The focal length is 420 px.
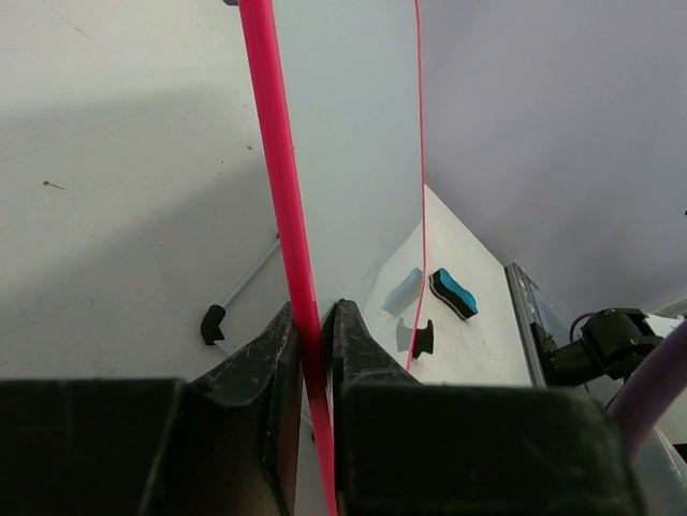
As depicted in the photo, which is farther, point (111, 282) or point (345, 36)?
point (111, 282)

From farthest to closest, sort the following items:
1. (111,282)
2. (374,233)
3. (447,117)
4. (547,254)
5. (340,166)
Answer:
(547,254), (447,117), (111,282), (374,233), (340,166)

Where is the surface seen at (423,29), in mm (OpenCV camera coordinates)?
(151, -398, 717)

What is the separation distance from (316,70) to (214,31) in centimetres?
46.2

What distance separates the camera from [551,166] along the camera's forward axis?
0.79 metres

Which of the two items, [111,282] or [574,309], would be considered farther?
[574,309]

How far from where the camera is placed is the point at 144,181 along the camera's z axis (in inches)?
11.22

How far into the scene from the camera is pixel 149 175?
0.955ft

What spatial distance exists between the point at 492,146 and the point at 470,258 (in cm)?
23.1

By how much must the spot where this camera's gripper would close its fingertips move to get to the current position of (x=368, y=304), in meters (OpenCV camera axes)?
(0.021, 0.003, 0.051)

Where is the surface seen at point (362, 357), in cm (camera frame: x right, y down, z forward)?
(0.6, 2.1, 9.1)

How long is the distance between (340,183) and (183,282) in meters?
0.15

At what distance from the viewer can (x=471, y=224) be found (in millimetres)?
874

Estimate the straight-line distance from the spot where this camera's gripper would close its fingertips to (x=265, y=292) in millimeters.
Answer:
165

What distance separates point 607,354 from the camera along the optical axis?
0.59 metres

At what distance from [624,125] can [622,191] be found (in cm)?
12.6

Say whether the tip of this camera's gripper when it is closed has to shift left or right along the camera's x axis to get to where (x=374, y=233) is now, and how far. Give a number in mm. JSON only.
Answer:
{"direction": "right", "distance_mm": 24}

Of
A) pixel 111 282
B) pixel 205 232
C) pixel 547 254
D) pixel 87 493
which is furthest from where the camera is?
pixel 547 254

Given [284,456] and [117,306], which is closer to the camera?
[284,456]

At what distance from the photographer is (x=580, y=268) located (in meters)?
0.88

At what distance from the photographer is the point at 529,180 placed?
80.7 centimetres

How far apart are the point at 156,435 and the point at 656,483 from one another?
94.0 cm

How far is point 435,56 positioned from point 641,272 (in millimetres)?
604

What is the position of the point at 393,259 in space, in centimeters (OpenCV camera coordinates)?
(3.5, -0.2, 25.8)

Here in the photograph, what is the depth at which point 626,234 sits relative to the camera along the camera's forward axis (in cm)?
82.2

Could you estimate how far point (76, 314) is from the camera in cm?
20.3

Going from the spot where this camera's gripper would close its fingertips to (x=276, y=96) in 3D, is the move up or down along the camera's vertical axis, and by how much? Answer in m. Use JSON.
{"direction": "up", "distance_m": 0.054}
